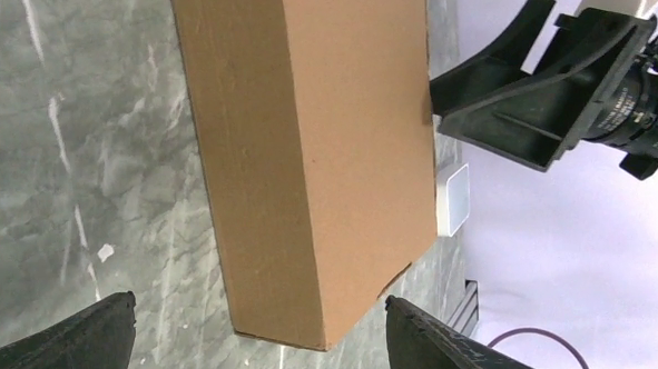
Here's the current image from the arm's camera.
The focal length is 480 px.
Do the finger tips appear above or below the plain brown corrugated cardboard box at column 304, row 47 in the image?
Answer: below
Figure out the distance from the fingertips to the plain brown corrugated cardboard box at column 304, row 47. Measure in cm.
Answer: approximately 11.7 centimetres
